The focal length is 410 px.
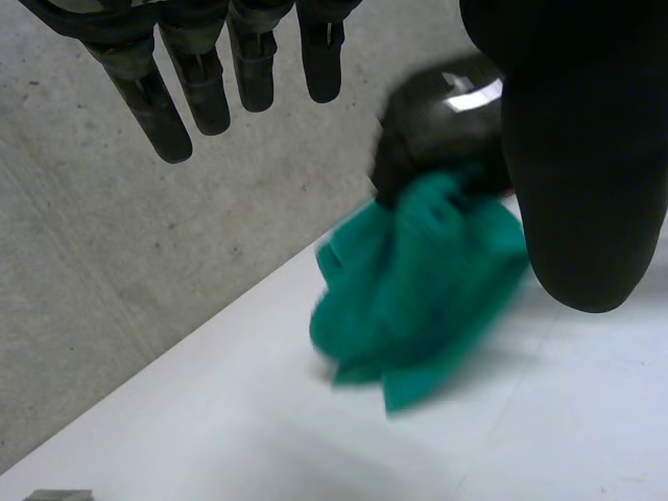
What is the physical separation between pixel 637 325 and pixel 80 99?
2.341 ft

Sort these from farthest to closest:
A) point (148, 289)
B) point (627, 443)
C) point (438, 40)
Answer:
point (438, 40), point (148, 289), point (627, 443)

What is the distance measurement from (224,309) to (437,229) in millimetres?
544

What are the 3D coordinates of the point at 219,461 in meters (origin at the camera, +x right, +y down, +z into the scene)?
(-0.098, 0.178, 0.347)

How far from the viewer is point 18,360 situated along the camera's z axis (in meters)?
0.54

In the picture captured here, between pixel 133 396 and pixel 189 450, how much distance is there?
0.22 meters

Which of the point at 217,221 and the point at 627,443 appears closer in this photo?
the point at 627,443

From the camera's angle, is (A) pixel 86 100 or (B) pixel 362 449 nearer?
(B) pixel 362 449

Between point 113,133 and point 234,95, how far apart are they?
0.23 meters

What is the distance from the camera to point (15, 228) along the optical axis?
0.54 m

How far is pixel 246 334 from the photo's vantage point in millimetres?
566

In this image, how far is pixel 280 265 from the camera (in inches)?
31.57

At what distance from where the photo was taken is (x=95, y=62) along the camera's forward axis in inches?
23.83

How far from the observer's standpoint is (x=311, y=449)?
31.4 cm

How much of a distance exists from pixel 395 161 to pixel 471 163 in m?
0.05

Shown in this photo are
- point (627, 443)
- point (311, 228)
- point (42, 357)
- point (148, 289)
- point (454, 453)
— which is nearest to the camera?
point (627, 443)

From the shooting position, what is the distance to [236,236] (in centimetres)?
74.5

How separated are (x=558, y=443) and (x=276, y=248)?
24.69 inches

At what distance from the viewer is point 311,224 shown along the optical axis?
854 millimetres

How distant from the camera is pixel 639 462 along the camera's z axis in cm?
20.4

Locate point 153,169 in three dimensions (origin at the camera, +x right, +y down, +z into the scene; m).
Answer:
(-0.291, -0.136, 0.656)

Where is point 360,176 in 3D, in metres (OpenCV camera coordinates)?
(0.059, -0.178, 0.949)

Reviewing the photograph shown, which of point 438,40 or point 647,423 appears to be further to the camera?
point 438,40
